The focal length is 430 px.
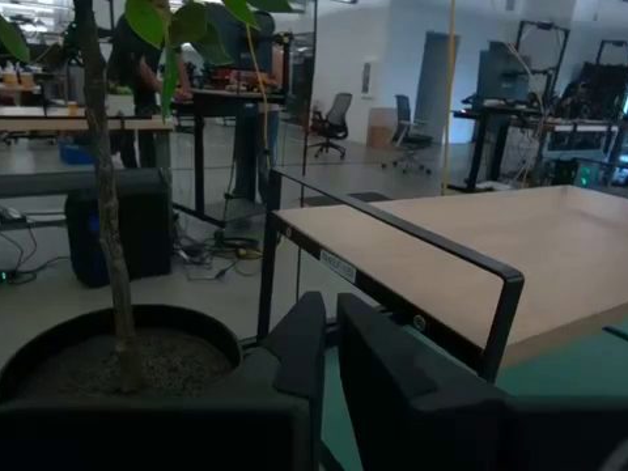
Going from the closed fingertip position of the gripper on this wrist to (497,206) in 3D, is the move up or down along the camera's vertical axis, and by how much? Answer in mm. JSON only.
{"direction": "up", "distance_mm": 48}

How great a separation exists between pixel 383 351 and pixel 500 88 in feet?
13.578

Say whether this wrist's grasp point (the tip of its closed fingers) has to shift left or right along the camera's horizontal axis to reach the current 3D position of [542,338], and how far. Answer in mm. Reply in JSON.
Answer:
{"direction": "right", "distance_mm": 102}

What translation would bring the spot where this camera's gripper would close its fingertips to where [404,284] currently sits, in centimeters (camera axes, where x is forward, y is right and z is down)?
(11.9, 4.4, 0.6)

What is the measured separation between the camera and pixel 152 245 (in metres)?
2.409

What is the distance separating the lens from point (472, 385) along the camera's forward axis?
0.062m

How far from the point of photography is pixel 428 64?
5.322 metres

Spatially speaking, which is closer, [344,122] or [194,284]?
[194,284]

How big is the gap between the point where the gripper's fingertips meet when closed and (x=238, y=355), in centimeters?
15.3

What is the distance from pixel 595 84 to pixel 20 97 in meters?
4.876

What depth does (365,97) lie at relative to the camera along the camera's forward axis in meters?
5.365

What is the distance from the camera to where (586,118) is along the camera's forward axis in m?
4.178

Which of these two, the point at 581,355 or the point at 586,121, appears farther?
the point at 586,121

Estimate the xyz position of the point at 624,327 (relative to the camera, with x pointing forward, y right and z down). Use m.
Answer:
(0.514, 0.366, 0.109)

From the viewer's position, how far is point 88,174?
2.238 m

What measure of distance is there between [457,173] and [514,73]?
3.981ft

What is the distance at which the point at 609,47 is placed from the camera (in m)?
4.545

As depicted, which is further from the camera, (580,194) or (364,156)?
(364,156)

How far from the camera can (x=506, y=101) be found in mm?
3749

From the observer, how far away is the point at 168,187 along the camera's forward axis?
235.4cm

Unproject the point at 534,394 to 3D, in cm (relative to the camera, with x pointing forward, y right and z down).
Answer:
(38.6, 19.7, 14.2)

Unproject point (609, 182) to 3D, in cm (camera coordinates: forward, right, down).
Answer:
(442.8, 298.4, -53.6)

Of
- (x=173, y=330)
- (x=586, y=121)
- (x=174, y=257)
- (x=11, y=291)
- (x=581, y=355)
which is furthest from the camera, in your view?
(x=586, y=121)

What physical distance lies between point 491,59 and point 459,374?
4.129 m

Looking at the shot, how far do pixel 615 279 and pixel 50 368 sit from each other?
1.150 feet

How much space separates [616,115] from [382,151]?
244.7 centimetres

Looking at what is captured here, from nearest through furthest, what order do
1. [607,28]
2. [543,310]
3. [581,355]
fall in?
[543,310]
[581,355]
[607,28]
